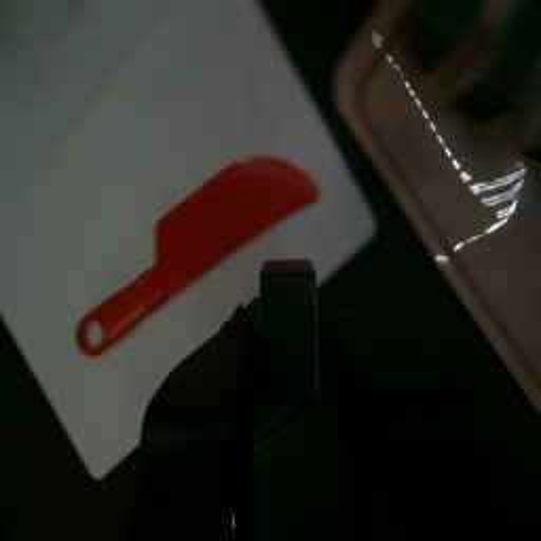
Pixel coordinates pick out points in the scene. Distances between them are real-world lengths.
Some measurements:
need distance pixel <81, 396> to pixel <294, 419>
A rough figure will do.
Between pixel <81, 396> and pixel <294, 419>, the distance is 17 centimetres.
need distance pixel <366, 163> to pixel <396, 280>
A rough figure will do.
Between pixel <366, 163> and pixel <396, 280>, the distance is 6 centimetres.
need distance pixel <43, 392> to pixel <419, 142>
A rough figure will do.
Between pixel <43, 392> and pixel <419, 142>, the distance is 32 centimetres.
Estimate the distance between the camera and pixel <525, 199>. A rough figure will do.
The z-distance from the camera to pixel <525, 199> is 19 centimetres.
